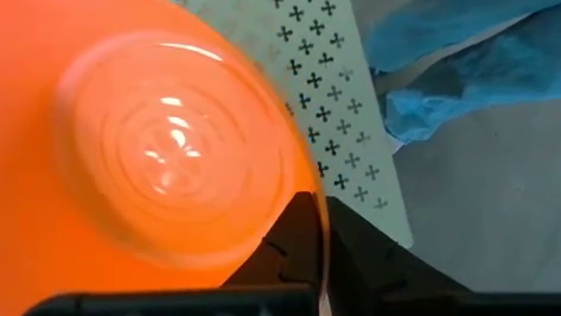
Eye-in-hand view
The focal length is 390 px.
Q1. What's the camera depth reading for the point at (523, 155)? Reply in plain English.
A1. Looks like 4.4 ft.

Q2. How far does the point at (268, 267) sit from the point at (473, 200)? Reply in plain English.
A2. Estimated: 4.5 ft.

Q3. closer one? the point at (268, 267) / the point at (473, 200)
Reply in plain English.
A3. The point at (268, 267), I think.

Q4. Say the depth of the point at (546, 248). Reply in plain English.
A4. It's roughly 4.4 ft from the lens.

